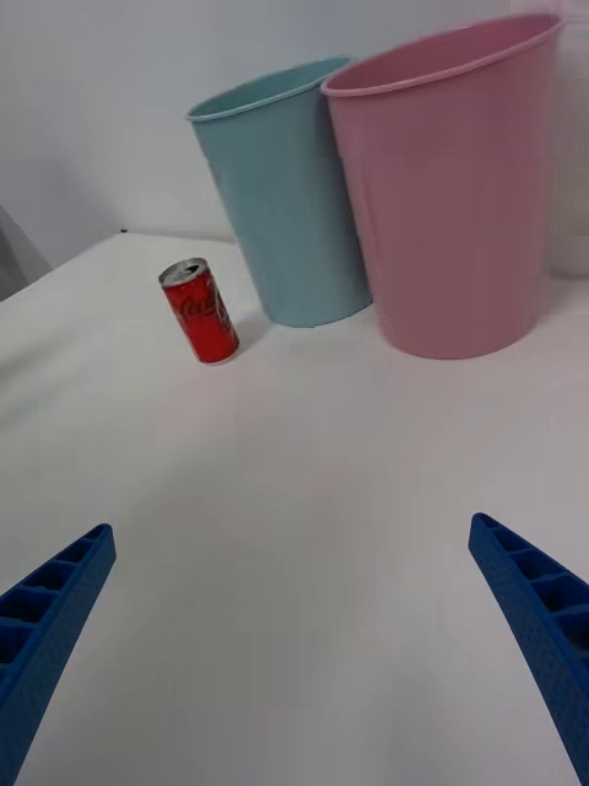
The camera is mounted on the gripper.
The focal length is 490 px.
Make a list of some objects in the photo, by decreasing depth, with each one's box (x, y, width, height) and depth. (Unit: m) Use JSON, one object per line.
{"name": "red soda can", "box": [158, 258, 81, 106], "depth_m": 0.467}
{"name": "teal trash bin", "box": [188, 58, 184, 269], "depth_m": 0.405}
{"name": "pink trash bin", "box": [321, 14, 241, 345], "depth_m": 0.311}

